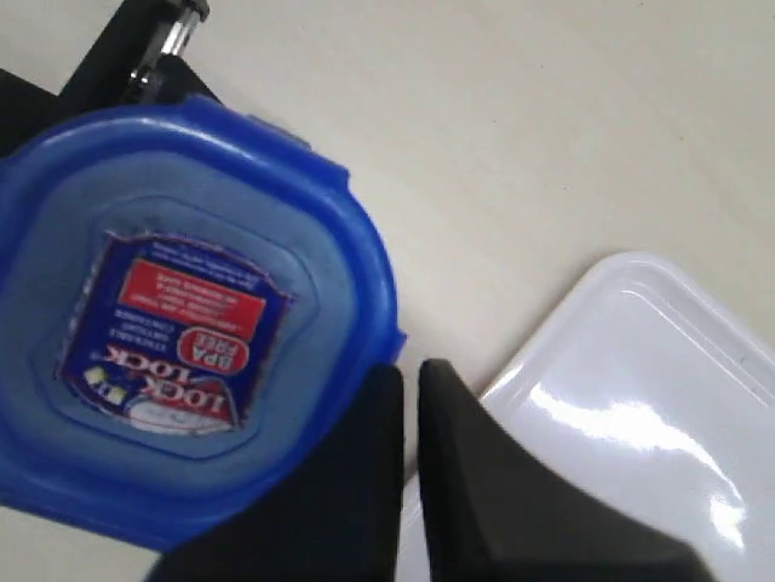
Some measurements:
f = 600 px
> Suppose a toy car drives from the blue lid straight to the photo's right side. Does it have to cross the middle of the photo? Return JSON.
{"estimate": "yes"}
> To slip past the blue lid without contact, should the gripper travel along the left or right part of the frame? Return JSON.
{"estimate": "right"}
